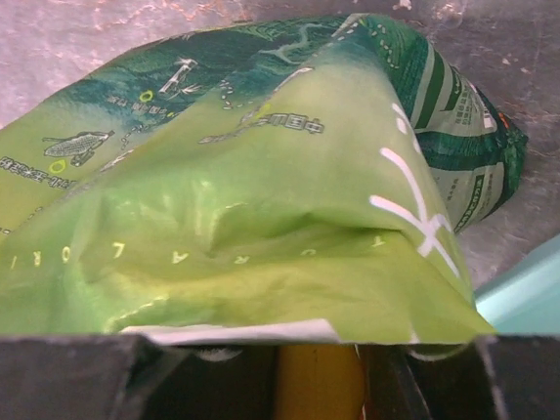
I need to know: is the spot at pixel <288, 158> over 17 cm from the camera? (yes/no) no
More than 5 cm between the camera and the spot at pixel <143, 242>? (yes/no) yes
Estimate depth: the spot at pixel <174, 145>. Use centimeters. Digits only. 11.2
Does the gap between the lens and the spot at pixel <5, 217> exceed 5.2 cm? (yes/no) yes
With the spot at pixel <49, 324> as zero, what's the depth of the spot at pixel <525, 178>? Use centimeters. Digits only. 11.2
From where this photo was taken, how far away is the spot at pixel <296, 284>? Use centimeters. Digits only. 7.6
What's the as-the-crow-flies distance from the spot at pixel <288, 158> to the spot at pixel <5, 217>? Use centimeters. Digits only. 8.9
